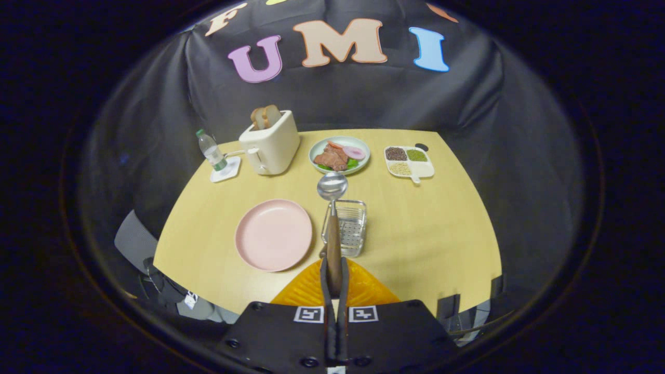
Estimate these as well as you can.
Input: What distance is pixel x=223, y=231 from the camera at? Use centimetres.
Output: 41.1 cm
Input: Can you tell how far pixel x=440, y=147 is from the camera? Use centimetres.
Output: 60.2 cm
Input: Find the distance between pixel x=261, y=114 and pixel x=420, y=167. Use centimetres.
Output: 55.2 cm
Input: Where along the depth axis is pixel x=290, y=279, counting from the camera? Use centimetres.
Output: 32.1 cm
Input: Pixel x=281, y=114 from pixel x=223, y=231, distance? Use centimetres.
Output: 49.3 cm
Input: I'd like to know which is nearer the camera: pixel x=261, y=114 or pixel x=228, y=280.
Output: pixel x=228, y=280
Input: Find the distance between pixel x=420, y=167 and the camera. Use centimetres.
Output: 50.0 cm
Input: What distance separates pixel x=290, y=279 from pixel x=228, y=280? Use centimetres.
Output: 17.5 cm
